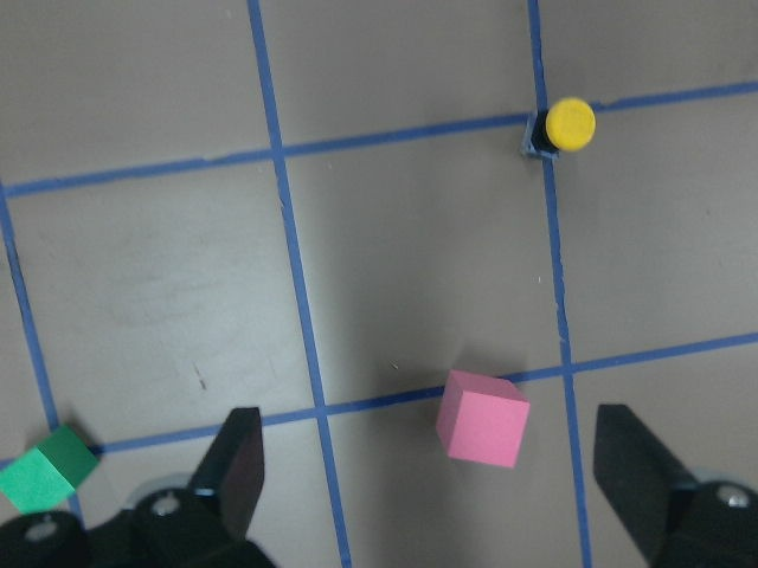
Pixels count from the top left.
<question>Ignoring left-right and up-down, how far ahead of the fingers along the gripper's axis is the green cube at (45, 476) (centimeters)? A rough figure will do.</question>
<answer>25 centimeters</answer>
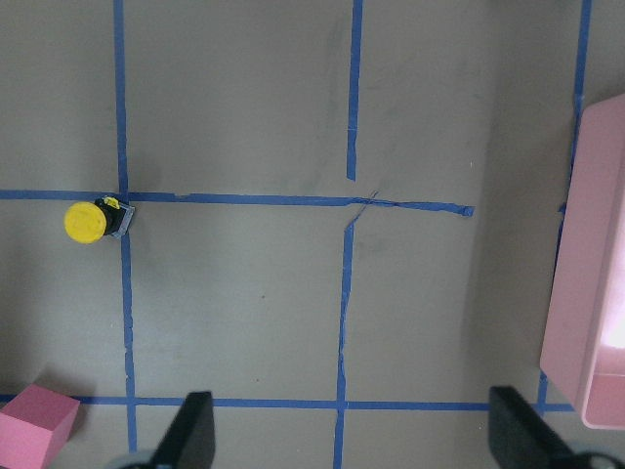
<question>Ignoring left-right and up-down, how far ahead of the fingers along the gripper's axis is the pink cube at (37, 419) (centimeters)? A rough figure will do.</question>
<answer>28 centimeters</answer>
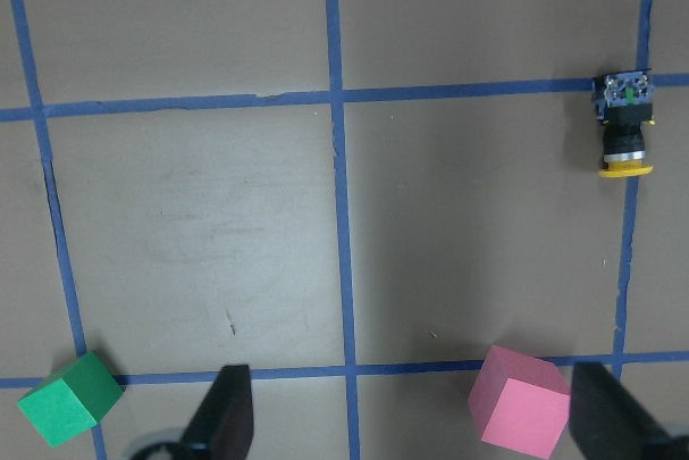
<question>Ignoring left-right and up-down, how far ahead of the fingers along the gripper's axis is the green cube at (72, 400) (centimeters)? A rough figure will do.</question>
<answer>23 centimeters</answer>
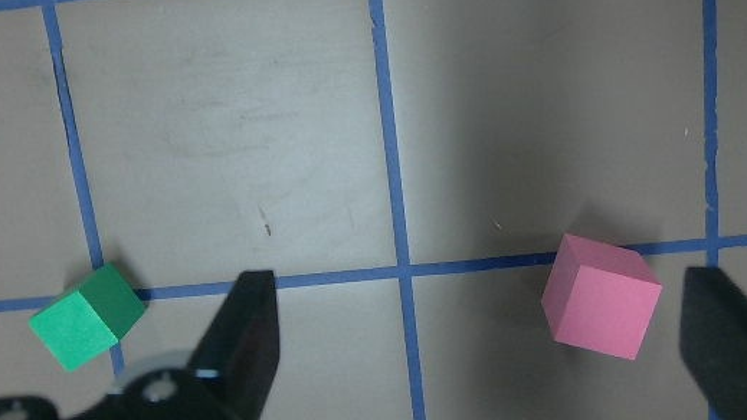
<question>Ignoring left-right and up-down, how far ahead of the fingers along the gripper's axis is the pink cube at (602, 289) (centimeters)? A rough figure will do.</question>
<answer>28 centimeters</answer>
